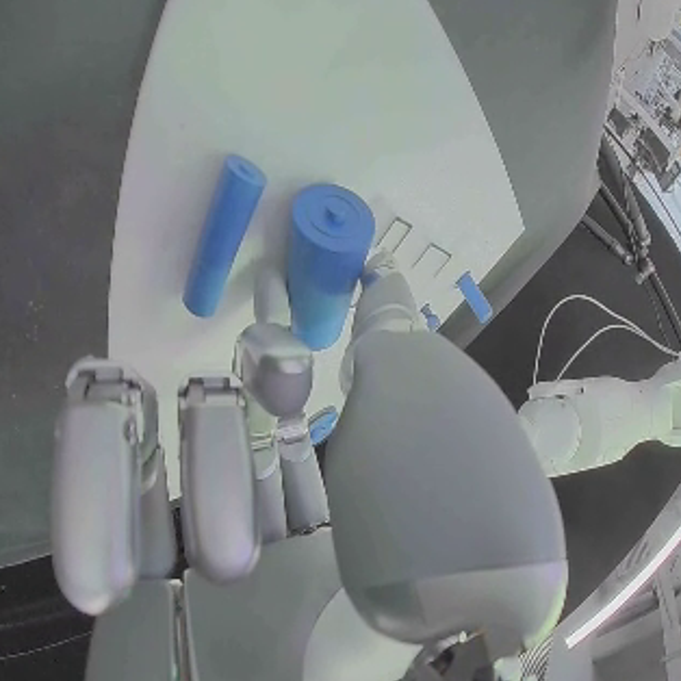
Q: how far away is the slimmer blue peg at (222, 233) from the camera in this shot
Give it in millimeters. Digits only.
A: 88
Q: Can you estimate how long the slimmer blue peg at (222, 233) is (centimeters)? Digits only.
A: 5.0
